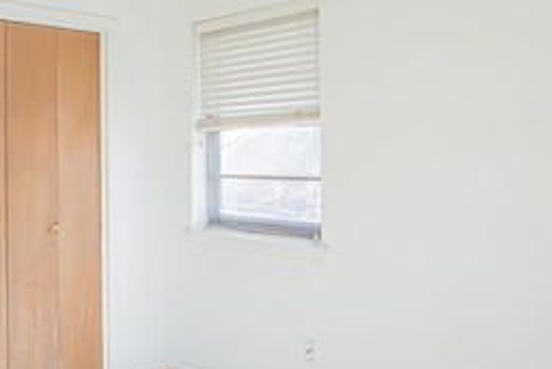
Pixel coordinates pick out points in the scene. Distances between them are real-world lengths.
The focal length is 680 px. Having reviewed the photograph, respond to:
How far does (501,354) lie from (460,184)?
65cm

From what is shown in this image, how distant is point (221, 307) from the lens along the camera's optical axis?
374cm

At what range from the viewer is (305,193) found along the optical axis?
3.49 meters

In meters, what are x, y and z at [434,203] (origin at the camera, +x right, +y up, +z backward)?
(0.61, -0.07, -2.91)

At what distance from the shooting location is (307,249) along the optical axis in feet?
10.9

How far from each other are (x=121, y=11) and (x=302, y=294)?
1.83m

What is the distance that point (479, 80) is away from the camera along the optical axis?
2.77 m

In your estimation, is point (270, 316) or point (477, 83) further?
point (270, 316)

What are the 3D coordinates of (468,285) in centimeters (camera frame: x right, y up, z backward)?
(72, -38, -284)

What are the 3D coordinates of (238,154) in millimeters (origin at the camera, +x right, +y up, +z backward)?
(-222, 168, -3778)

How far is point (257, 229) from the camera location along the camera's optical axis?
3.70 meters

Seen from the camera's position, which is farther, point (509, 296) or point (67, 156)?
point (67, 156)

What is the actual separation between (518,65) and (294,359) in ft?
5.50

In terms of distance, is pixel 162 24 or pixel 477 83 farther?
pixel 162 24

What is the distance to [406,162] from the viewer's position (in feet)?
9.78

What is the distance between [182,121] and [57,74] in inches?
30.3

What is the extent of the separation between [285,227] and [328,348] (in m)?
0.64

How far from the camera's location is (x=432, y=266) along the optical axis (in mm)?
2927

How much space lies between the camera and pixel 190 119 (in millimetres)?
3803

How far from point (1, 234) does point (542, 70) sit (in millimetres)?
2462

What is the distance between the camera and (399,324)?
3040mm
